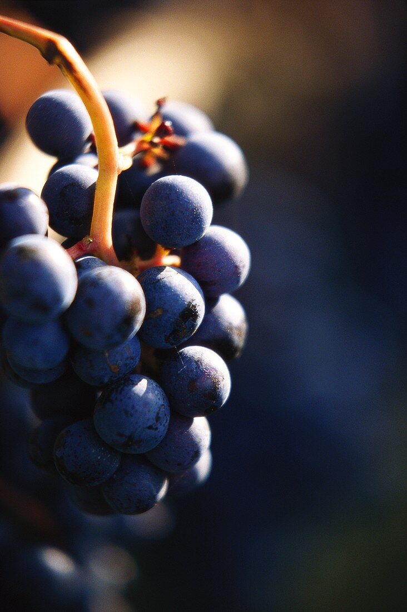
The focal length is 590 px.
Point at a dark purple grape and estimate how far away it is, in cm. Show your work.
Position in the image: (169, 306)
Opposite edges: (169, 348), (170, 267)
Size in the image = √((170 - 169)² + (348 - 267)²) = 81 px
Physical size ≈ 1.4 cm
Distance = focal length · physical size / size in the image = 590 · 1.4 / 81 = 10.2 cm
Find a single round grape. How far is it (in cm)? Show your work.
Position in the image: (132, 414)
Opposite edges: (118, 450), (147, 377)
Size in the image = √((147 - 118)² + (450 - 377)²) = 79 px
Physical size ≈ 1.4 cm
Distance = focal length · physical size / size in the image = 590 · 1.4 / 79 = 10.5 cm
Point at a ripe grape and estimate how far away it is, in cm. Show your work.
Position in the image: (105, 308)
Opposite edges: (87, 347), (124, 270)
Size in the image = √((124 - 87)² + (347 - 270)²) = 85 px
Physical size ≈ 1.4 cm
Distance = focal length · physical size / size in the image = 590 · 1.4 / 85 = 9.7 cm
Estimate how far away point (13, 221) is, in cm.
9.6
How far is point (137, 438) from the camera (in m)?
0.104
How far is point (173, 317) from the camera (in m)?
0.104
